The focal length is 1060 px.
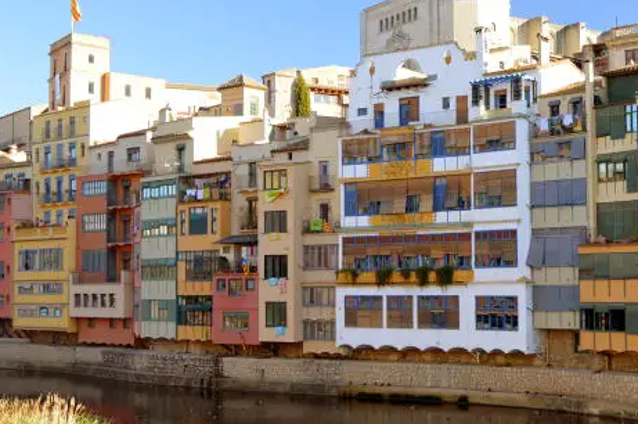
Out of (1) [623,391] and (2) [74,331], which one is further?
(2) [74,331]

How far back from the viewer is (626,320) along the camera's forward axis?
140ft

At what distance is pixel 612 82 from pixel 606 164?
11.9 feet

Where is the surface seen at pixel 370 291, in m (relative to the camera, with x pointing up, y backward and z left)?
(-3.94, -52.20, -2.55)

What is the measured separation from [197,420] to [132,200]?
24360 mm

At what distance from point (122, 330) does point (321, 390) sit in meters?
19.6

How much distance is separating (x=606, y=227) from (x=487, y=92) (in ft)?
30.9

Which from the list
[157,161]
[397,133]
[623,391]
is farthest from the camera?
[157,161]

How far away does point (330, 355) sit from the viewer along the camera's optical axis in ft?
179

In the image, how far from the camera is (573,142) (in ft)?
150

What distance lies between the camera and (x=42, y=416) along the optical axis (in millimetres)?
35095

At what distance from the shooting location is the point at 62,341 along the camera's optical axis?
2847 inches

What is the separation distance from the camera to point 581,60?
54624mm

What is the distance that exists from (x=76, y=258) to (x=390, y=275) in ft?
89.7

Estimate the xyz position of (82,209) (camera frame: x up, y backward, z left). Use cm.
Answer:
(12, -7061, 1537)

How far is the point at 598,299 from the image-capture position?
4365 cm

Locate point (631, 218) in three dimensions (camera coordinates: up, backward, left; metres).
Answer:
(-0.26, -43.31, -13.07)

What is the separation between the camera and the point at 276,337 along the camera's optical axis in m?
55.9

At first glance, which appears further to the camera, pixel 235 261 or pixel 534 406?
pixel 235 261

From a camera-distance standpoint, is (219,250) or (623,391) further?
(219,250)

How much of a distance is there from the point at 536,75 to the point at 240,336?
70.5ft

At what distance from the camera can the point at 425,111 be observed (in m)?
52.6

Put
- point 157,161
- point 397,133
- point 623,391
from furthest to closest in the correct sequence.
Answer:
point 157,161
point 397,133
point 623,391
